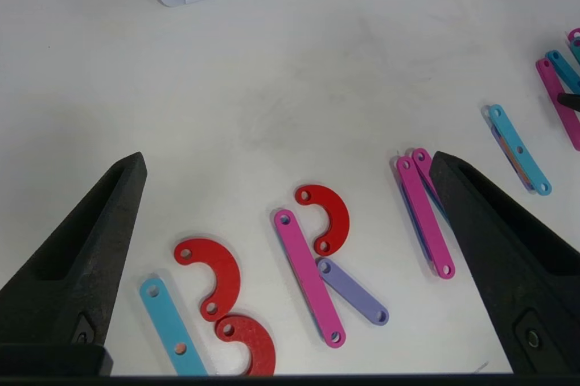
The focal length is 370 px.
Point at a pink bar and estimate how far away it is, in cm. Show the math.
Pixel: (321, 307)
Endpoints: (280, 210), (338, 347)
Apparent size = √((338 − 280)² + (347 − 210)²) = 149 px
True size ≈ 13.1 cm
Distance = focal length × true size ÷ apparent size = 370 × 13.1 ÷ 149 = 32.5 cm
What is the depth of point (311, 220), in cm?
35.0
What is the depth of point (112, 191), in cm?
10.5
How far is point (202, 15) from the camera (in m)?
0.369
